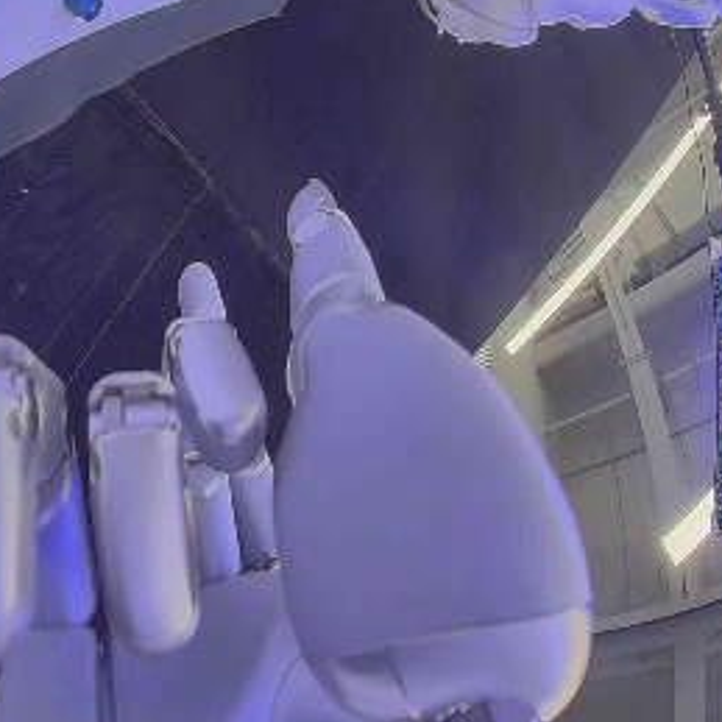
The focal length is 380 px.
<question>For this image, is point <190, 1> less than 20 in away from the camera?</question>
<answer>yes</answer>
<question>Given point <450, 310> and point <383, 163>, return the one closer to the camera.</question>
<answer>point <383, 163></answer>
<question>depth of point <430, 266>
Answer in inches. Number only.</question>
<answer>48.1</answer>
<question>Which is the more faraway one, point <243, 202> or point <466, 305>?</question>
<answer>point <466, 305></answer>
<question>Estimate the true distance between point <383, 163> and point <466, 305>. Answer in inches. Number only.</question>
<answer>20.8</answer>
